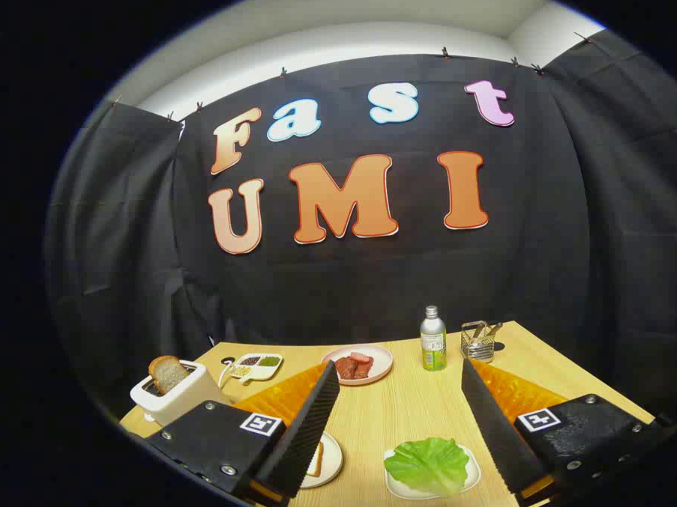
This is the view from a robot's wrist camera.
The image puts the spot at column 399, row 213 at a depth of 29.9 inches.
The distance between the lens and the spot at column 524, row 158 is 24.6 inches.
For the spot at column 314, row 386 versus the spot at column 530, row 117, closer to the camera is the spot at column 314, row 386.
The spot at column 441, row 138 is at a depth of 27.4 inches.
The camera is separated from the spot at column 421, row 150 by 28.2 inches.
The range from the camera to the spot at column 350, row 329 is 33.5 inches.
